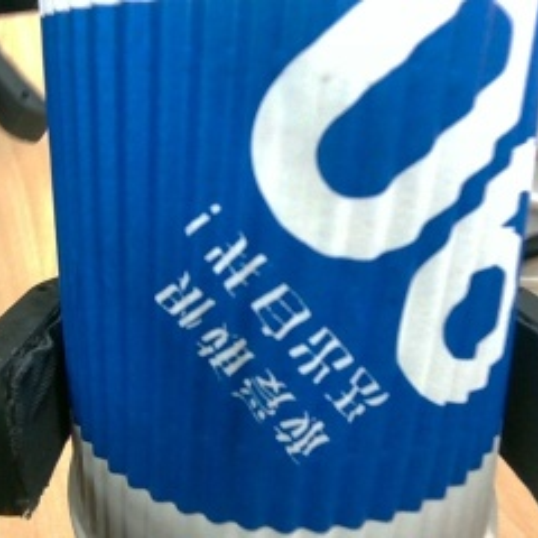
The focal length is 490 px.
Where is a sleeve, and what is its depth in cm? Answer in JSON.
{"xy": [283, 258], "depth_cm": 5.1}
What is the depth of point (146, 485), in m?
0.06
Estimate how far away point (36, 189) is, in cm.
29.6
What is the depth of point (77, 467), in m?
0.07
